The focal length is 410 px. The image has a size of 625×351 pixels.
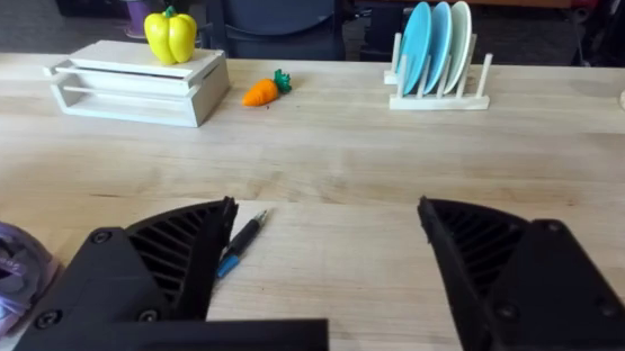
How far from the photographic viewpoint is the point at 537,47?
2.586 m

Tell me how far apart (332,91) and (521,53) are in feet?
7.936

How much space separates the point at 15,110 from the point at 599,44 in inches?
97.11

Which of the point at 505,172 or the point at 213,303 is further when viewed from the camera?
the point at 505,172

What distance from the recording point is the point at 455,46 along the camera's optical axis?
0.476 meters

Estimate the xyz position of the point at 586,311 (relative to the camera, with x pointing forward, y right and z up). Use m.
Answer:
(0.105, 0.071, -0.035)

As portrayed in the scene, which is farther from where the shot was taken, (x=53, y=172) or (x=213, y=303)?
(x=53, y=172)

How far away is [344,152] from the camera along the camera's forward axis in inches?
18.28

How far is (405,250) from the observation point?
1.182 feet

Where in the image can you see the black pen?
(238, 244)

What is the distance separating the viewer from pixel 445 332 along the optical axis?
30.4cm

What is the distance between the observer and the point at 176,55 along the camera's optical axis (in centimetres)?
50.3

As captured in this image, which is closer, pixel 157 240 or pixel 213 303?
pixel 157 240

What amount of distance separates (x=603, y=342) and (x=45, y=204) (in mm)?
456

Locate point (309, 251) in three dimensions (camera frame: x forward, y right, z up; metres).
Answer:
(0.362, -0.003, -0.066)

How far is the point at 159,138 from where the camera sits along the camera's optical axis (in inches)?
19.24

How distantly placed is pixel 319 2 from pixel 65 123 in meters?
0.933

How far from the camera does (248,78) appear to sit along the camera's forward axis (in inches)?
23.52
